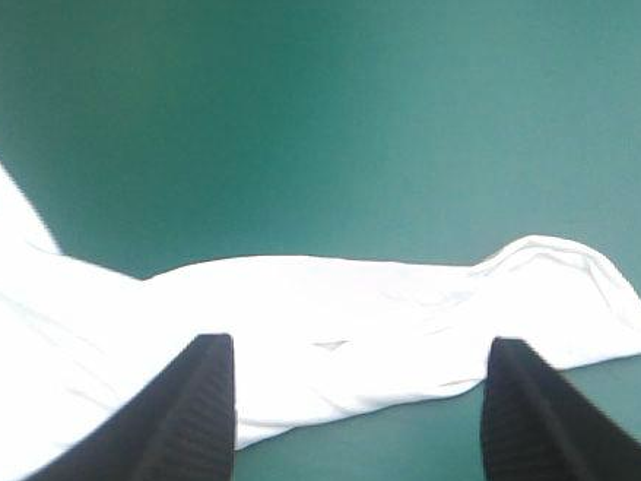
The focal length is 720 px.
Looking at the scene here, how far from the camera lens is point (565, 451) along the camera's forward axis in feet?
0.28

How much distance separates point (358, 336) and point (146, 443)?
0.923ft

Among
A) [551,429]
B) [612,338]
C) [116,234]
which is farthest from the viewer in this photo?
[116,234]

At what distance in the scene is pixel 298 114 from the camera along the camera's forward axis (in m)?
0.41

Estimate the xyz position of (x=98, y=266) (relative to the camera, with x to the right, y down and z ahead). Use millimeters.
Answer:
(-120, 14, 399)

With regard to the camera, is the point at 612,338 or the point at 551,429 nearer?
the point at 551,429

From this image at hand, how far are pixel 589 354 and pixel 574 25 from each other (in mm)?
182

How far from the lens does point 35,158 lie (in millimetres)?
441

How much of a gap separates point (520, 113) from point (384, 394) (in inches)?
6.61

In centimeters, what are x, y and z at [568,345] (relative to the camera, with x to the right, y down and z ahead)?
(12.0, 5.1, 34.9)

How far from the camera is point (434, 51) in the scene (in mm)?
408

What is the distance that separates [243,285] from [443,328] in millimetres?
106

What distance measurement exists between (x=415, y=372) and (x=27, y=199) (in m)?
0.25

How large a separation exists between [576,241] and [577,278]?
0.068 feet

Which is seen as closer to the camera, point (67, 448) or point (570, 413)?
point (570, 413)

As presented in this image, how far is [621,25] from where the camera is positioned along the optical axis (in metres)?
0.39

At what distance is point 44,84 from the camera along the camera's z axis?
453 mm

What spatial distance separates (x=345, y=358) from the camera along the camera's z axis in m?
0.36

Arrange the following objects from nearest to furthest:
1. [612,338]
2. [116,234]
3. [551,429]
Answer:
[551,429] → [612,338] → [116,234]

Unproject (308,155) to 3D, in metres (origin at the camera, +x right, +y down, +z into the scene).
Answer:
(-0.007, -0.048, 0.408)

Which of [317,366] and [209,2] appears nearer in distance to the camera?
[317,366]

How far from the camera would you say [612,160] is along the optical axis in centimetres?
37.3

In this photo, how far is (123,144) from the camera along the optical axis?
1.418 feet
